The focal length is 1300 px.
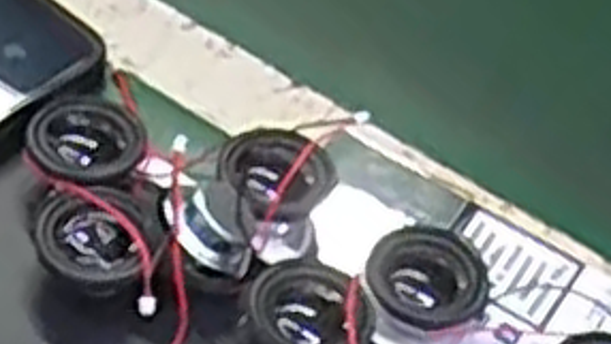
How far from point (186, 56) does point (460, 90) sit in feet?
1.93

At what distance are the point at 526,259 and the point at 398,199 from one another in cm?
4.4

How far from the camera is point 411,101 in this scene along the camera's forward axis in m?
1.02

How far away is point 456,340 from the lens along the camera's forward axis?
1.274 ft

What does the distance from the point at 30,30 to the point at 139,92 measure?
0.04 metres

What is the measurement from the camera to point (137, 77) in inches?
17.72

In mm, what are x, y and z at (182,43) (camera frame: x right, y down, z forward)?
(-44, -45, 461)

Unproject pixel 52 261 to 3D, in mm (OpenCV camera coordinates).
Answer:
(-72, 26, 366)

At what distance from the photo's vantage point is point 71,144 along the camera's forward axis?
1.318ft

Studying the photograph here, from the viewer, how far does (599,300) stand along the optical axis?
0.41 meters

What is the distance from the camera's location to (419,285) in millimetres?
393

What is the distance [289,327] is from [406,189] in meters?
0.07

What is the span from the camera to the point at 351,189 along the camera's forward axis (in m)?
0.42

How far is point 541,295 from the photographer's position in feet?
1.32

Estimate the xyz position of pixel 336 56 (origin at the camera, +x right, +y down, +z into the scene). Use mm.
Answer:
(23, -87, 995)

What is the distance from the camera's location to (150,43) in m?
0.46
